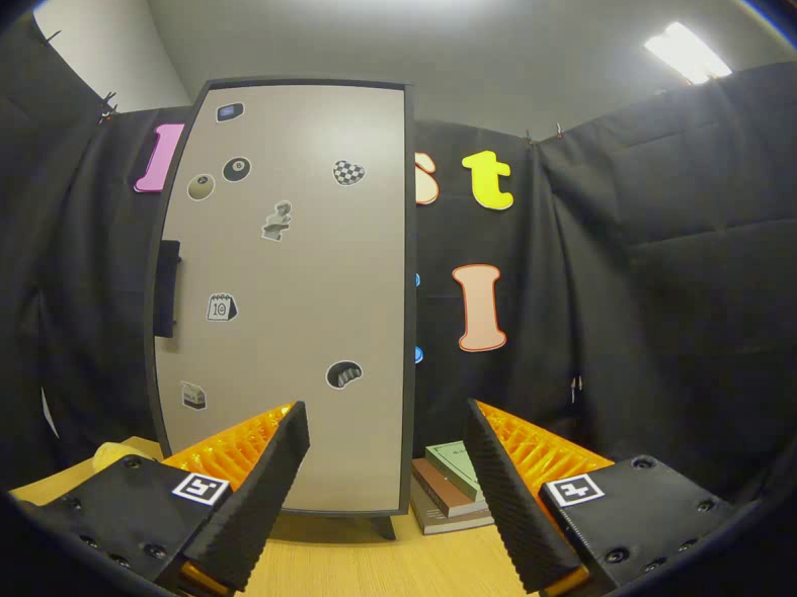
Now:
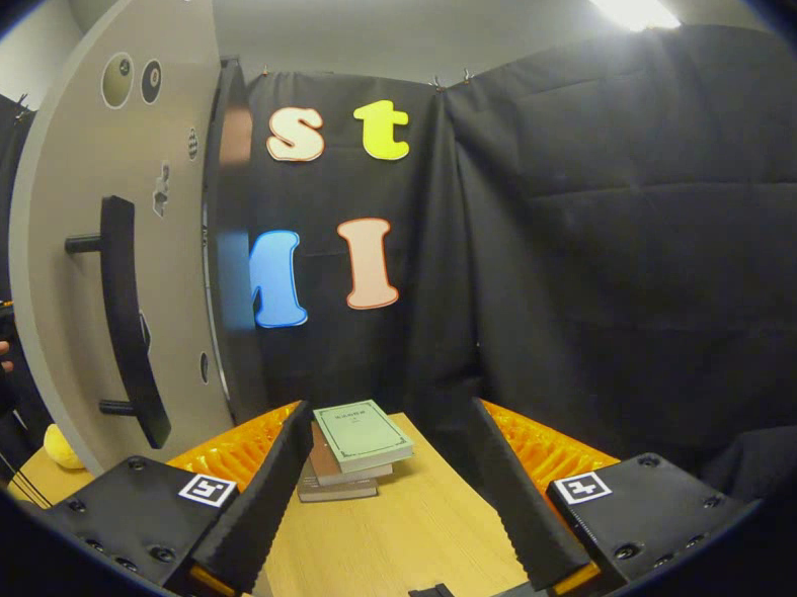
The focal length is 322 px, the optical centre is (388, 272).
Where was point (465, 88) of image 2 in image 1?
[559, 142]
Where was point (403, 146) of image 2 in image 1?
[508, 196]
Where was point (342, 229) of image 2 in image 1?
[457, 273]
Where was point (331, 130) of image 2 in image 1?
[443, 176]
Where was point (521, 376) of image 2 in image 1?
[613, 410]
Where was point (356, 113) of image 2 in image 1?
[465, 162]
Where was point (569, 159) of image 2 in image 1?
[656, 210]
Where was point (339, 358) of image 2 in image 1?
[448, 392]
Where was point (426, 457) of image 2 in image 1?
hidden
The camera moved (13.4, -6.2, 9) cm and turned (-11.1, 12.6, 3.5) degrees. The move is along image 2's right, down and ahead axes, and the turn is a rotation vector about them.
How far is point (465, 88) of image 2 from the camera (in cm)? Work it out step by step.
Same point in image 1: (559, 142)
Lens distortion: too large to triangulate
Estimated depth ≈ 94.0 cm
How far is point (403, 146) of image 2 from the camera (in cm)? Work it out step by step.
Same point in image 1: (508, 196)
Lens distortion: too large to triangulate
Estimated depth ≈ 100.6 cm
